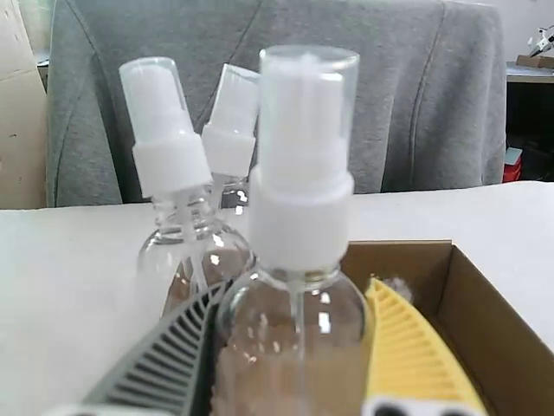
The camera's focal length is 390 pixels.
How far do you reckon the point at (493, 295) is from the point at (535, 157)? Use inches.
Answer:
About 78.7 inches
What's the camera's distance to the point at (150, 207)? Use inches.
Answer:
About 15.4 inches
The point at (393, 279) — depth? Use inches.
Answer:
About 9.7 inches
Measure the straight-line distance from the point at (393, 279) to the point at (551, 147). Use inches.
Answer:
About 79.0 inches
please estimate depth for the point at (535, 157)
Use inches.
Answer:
About 72.4 inches
